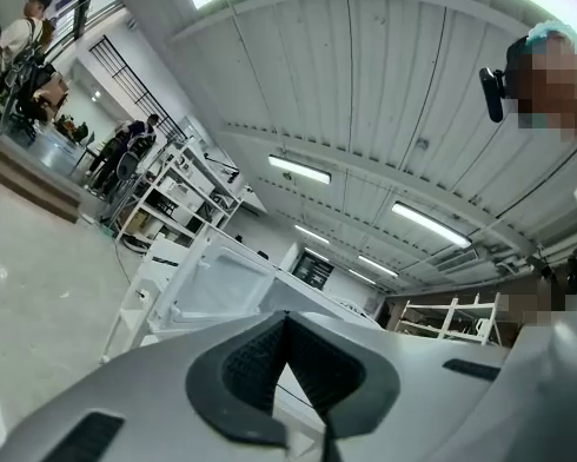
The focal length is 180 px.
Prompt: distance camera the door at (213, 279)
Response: 0.36 m

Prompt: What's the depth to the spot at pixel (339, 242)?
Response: 4.80 m

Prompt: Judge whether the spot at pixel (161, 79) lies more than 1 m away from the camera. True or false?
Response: true

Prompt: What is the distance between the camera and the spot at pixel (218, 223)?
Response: 3.94 m

